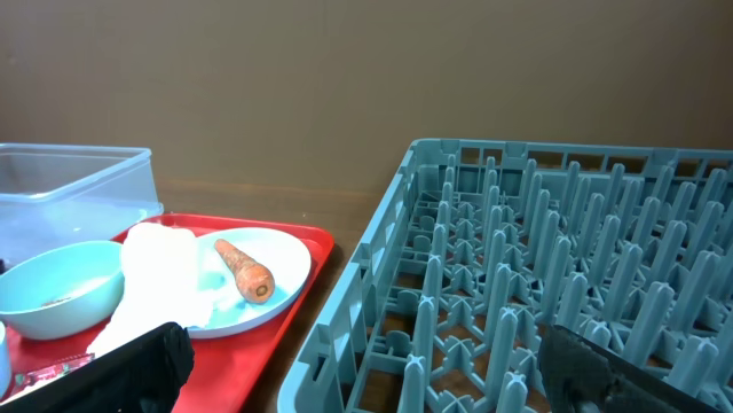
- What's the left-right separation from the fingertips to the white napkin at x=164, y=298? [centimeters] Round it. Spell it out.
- left eighteen centimetres
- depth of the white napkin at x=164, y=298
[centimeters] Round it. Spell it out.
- thirty-three centimetres
